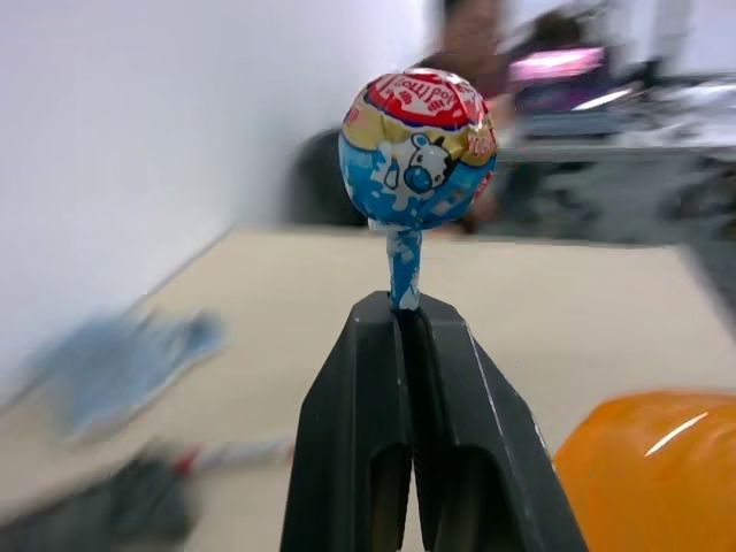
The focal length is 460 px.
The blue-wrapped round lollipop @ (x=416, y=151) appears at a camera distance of 0.082 metres.
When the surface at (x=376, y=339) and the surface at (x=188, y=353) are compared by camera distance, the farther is the surface at (x=188, y=353).
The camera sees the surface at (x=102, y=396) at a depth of 0.502 metres.
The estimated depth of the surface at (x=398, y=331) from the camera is 0.079 metres.
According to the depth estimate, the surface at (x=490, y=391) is 0.066 metres from the camera.
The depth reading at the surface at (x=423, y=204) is 0.085 metres.
